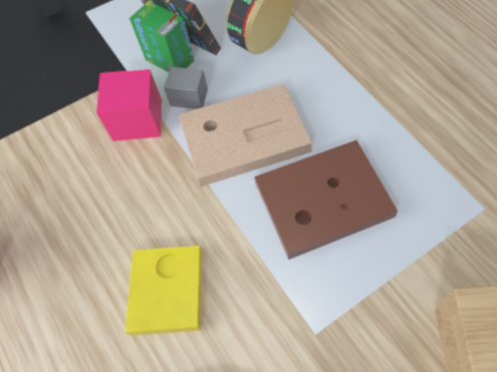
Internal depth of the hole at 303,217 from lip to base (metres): 0.012 m
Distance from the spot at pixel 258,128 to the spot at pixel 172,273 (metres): 0.173 m
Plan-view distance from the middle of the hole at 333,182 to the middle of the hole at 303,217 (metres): 0.048 m
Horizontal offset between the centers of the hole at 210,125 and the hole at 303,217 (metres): 0.142 m
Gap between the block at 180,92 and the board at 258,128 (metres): 0.010 m
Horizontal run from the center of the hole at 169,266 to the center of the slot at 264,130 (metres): 0.168 m
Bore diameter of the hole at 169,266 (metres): 0.024 m
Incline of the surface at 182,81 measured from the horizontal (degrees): 0 deg
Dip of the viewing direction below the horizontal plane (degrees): 61 deg
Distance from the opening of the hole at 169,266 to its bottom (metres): 0.003 m
